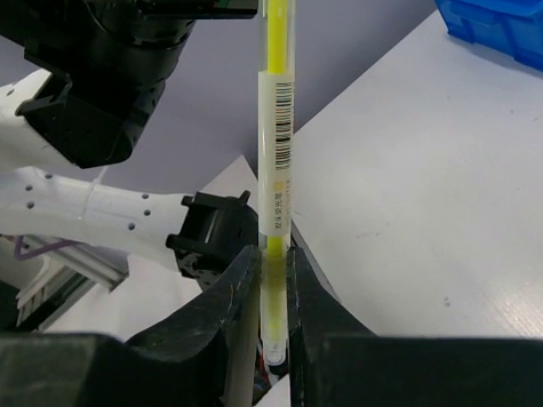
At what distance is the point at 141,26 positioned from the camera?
21.6 centimetres

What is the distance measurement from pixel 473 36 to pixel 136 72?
46.0 centimetres

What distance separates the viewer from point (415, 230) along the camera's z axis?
1.483ft

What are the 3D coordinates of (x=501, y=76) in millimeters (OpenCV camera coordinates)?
(264, -146, 500)

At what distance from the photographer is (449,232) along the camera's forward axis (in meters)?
0.42

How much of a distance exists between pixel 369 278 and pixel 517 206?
6.09 inches

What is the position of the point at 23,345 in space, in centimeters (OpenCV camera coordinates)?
(-1.9, 1.1, 3.5)

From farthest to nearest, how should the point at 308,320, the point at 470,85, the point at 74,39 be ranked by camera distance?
the point at 470,85 > the point at 74,39 > the point at 308,320

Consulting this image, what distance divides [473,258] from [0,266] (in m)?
0.96

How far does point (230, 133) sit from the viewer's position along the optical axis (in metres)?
0.72

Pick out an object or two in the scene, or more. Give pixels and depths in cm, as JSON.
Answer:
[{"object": "yellow pen", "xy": [276, 125], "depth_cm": 12.3}]

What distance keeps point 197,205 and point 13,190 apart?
173 mm

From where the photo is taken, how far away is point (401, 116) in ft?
1.86

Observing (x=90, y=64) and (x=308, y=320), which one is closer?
(x=308, y=320)

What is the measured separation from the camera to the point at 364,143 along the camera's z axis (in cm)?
58.4

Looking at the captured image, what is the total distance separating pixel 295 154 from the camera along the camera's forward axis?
0.67m

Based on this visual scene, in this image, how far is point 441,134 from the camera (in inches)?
19.91

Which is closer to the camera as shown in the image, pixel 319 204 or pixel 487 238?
pixel 487 238
